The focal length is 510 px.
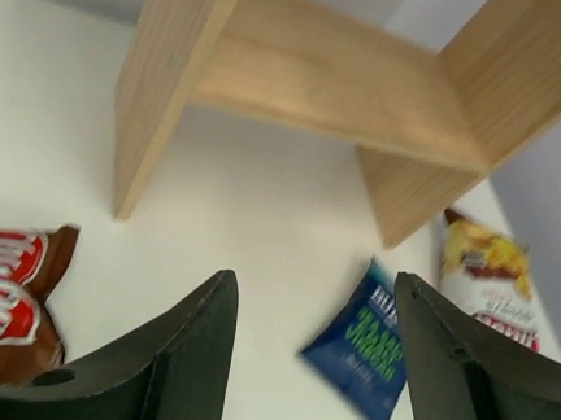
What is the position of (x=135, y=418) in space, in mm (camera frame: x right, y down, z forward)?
(-20, 29, 71)

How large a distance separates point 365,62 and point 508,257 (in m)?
0.375

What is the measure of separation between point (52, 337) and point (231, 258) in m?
0.236

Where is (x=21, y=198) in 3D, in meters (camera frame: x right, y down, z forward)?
(-0.261, -0.011, 0.536)

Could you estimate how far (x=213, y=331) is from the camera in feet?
0.382

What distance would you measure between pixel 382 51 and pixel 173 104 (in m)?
0.303

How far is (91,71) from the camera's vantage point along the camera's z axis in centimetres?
66.6

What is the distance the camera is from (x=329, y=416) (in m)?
0.559

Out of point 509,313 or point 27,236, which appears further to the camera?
point 509,313

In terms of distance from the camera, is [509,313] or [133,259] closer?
[133,259]

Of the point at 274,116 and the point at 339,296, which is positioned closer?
the point at 274,116

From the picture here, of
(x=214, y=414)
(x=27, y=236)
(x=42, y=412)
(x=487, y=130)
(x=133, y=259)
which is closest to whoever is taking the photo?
(x=42, y=412)

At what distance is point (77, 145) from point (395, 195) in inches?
16.94

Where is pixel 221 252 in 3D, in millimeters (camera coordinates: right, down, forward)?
(-69, 51, 612)

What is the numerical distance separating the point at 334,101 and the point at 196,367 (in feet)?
1.438

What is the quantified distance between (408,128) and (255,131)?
0.267 metres

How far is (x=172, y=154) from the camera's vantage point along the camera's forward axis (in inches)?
25.82

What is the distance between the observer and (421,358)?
116 mm

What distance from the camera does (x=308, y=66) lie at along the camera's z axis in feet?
1.711

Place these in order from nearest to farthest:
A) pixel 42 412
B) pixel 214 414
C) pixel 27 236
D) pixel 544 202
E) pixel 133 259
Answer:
pixel 42 412 → pixel 214 414 → pixel 27 236 → pixel 133 259 → pixel 544 202

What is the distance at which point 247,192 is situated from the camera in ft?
2.235

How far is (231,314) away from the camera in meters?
0.142

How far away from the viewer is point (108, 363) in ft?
0.273
